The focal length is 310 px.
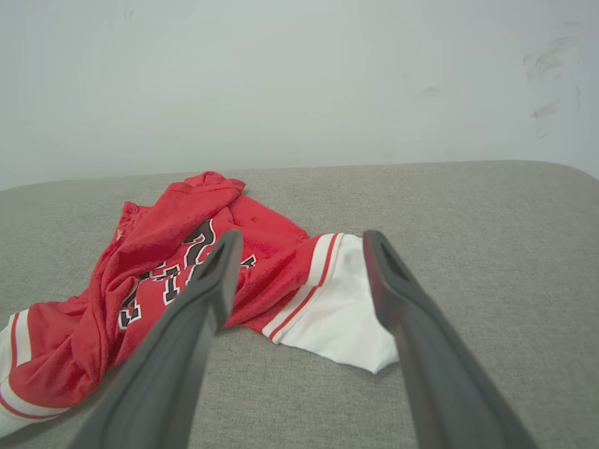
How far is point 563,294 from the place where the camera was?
0.26 metres

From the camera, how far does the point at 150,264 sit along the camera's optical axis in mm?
318

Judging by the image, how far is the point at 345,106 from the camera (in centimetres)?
58.6

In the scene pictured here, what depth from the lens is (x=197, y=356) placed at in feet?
0.23

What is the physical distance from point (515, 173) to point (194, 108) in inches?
23.06

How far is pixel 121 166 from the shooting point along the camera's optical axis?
0.74m

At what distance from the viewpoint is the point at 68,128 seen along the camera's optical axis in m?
0.70

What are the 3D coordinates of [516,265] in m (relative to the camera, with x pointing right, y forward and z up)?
(0.205, 0.285, -0.039)

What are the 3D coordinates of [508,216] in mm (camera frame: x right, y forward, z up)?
(236, 341, 9)

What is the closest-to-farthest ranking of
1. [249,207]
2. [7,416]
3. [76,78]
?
1. [7,416]
2. [249,207]
3. [76,78]

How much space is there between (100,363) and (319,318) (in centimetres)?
17.1

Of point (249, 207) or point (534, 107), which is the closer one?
point (249, 207)

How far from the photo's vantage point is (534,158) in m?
0.59

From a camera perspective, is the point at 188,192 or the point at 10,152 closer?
the point at 188,192

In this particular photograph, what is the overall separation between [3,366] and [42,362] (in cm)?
8.7

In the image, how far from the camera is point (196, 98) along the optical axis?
2.013 ft

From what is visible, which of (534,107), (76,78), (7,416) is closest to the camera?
(7,416)

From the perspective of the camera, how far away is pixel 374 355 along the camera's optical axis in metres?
0.22

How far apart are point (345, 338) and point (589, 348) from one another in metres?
0.18

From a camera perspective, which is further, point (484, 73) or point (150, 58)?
point (150, 58)

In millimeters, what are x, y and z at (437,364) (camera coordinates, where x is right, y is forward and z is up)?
(29, 65, -30)

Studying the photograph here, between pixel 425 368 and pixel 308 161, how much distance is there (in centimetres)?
62.5

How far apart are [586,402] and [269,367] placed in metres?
0.22
